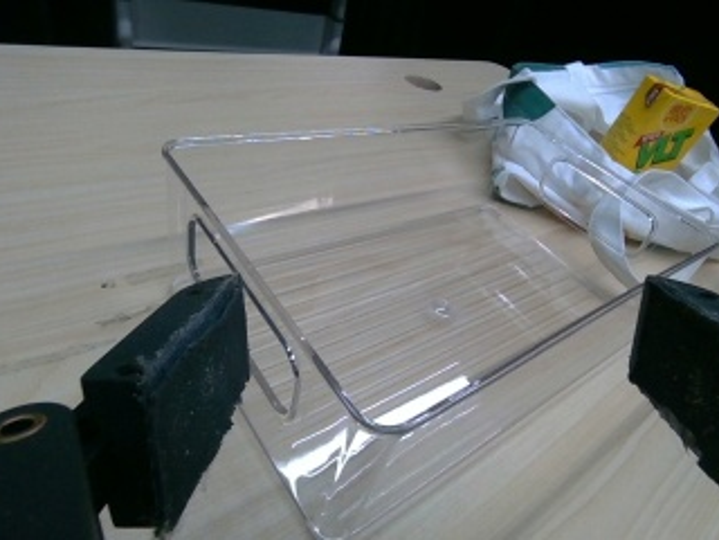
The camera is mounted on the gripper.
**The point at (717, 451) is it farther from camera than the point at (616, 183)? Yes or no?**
no

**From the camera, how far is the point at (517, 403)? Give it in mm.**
245

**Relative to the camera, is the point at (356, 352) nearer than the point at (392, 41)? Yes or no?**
yes

